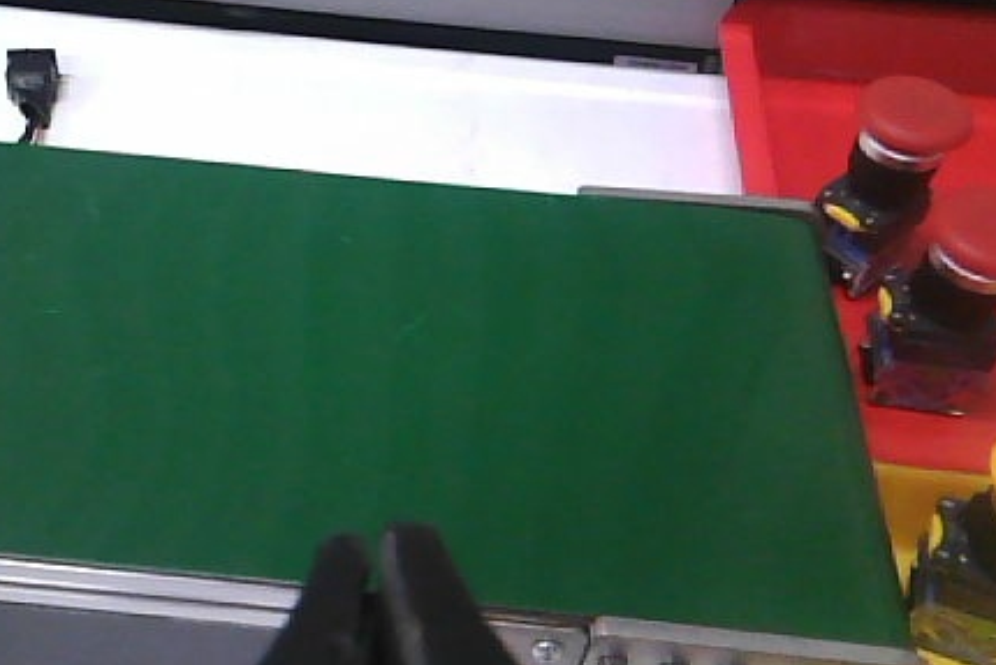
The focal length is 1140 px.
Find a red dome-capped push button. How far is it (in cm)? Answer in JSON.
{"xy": [916, 117], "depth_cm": 38.8}
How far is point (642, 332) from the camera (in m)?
0.331
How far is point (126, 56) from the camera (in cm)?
52.5
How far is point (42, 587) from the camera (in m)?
0.281
